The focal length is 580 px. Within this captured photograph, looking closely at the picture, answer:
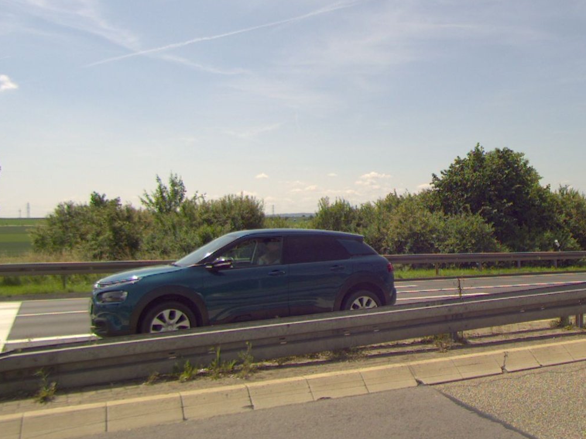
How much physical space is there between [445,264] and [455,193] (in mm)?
5274

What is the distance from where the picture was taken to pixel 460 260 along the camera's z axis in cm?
2415

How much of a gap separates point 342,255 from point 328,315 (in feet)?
8.31

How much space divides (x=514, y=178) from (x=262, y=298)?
71.3 feet

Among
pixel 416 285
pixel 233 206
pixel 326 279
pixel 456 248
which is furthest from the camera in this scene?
pixel 233 206

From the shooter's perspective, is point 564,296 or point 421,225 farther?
point 421,225

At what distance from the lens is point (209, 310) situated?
7495mm

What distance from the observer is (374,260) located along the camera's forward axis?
838 centimetres

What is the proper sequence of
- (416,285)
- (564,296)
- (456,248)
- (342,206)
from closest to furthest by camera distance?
(564,296), (416,285), (456,248), (342,206)

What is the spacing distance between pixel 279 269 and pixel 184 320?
131 cm

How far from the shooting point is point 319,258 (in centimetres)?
809

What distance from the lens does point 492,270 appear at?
2087cm

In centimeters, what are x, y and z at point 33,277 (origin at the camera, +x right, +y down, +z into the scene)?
(-735, 162, 1853)

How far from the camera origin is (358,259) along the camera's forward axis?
8270 millimetres

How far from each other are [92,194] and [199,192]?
21.5 ft

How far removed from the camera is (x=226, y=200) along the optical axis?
26565mm

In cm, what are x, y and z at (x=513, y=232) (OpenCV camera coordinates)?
(995, 58, 2488)

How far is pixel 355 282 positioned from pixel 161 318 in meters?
2.67

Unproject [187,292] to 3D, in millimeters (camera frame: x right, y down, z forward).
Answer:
(-1243, 857, 7419)

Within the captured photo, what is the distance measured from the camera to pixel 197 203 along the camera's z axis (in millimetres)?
27224

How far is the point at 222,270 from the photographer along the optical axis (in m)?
7.56

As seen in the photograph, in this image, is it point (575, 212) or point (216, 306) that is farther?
point (575, 212)
